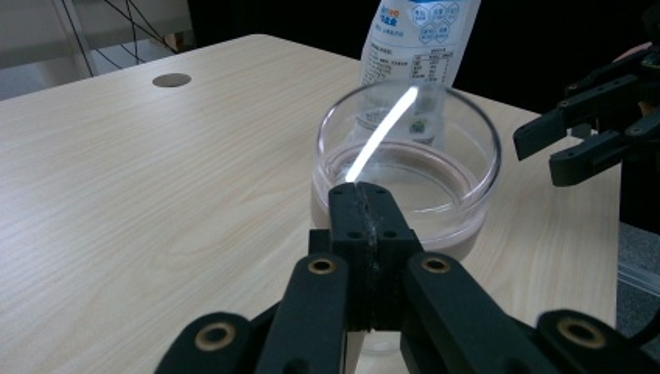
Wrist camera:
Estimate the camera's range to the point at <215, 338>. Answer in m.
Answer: 0.058
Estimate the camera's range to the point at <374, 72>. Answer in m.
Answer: 0.246
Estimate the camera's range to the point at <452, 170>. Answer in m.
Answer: 0.166
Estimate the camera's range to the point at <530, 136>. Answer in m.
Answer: 0.244
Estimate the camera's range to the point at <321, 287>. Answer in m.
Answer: 0.065
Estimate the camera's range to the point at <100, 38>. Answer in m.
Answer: 1.458
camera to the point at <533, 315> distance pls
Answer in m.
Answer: 0.212
